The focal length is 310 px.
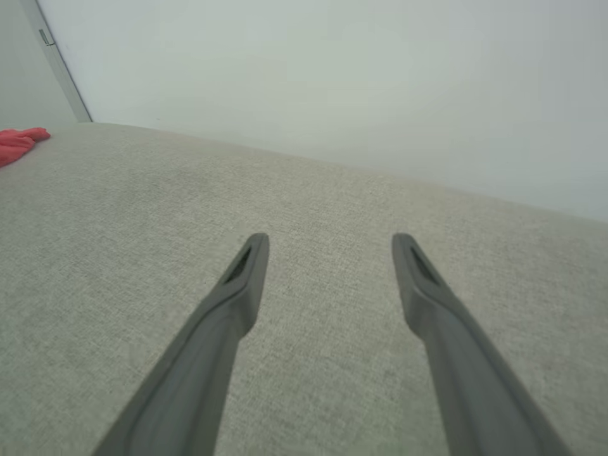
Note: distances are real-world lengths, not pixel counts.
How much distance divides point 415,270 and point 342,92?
429mm

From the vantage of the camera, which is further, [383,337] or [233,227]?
[233,227]

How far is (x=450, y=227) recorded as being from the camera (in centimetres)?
22.2

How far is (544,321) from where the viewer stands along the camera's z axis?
5.93 inches

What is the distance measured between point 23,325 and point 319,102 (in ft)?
1.429

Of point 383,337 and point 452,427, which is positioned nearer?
point 452,427

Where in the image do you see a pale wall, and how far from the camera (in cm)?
(365, 83), 42.9 cm

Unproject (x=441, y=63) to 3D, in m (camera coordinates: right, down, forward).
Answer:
(0.171, -0.207, 0.368)

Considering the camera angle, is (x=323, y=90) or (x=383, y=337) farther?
(x=323, y=90)

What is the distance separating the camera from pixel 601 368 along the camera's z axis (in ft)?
0.421

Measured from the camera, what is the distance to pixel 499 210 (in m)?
0.243

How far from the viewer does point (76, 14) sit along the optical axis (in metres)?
0.658

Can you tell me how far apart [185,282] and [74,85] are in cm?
89.2

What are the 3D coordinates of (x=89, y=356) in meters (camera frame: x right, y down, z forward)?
(-0.105, 0.063, 0.156)

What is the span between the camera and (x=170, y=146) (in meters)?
0.394

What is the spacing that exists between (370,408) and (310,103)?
457 mm

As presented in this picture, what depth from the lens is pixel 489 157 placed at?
0.397m

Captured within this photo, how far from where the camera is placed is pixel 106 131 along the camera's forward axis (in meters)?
0.463
